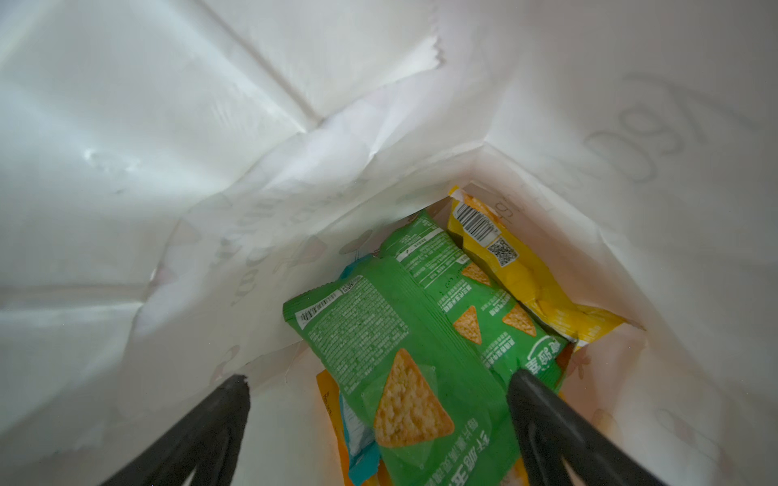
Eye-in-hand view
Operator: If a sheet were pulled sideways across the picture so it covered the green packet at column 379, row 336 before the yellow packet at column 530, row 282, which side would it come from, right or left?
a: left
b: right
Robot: a
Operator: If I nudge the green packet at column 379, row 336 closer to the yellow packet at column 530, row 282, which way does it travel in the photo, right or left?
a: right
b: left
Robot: a
